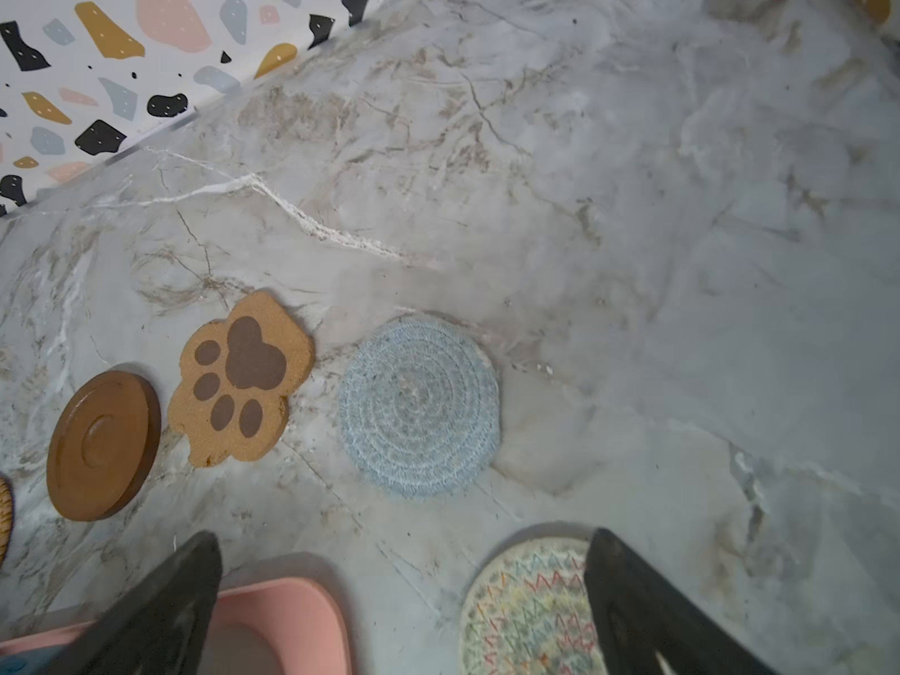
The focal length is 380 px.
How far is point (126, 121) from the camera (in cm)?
44.4
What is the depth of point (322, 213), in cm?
31.0
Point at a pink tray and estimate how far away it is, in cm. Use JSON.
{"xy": [285, 608], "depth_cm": 22.3}
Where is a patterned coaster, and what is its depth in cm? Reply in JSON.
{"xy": [420, 427], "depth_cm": 23.2}
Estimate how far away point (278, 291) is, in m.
0.301
